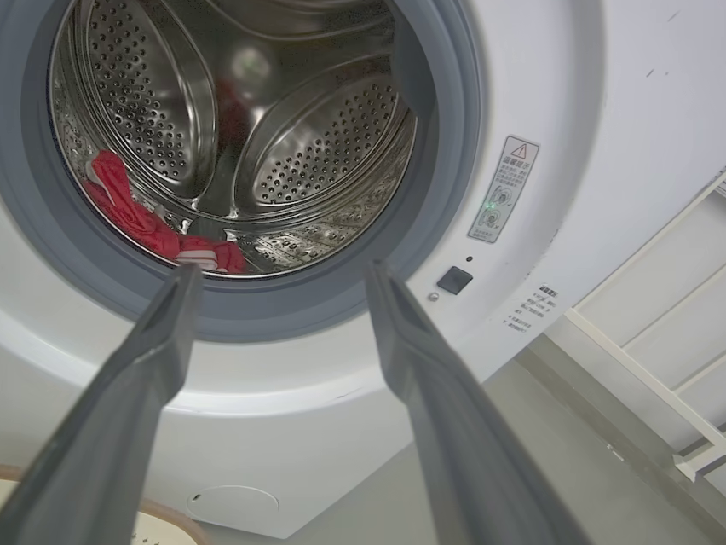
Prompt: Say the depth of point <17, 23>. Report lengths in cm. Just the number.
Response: 20.5

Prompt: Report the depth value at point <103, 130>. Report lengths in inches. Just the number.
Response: 23.4

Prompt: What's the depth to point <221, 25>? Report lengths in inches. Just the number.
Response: 21.4

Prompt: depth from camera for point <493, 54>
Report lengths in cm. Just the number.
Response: 27.2

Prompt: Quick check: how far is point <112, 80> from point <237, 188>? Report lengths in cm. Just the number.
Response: 25.5

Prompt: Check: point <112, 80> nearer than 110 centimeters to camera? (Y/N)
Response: Y

